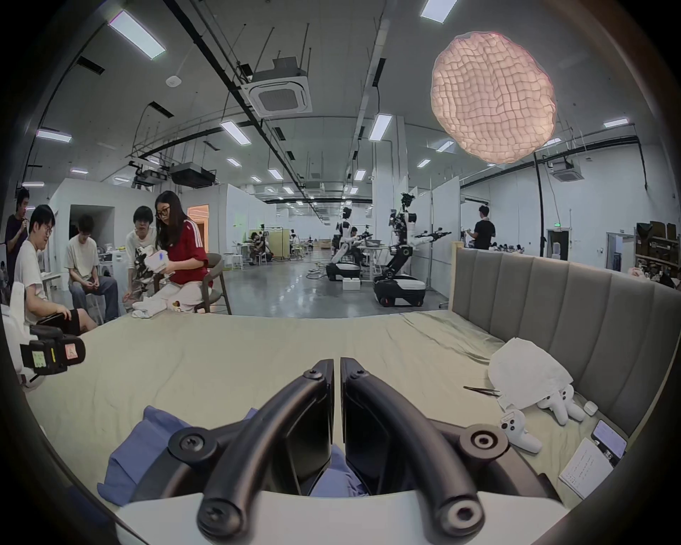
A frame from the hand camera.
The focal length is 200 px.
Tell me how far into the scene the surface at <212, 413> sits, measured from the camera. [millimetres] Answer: 330 mm
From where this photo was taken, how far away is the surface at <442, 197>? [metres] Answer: 2.717 m
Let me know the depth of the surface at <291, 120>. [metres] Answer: 5.227 m
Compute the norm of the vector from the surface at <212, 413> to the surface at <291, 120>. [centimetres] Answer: 731.3 cm
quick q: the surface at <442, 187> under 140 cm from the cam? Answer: no
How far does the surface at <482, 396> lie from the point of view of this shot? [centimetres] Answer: 37.9 cm
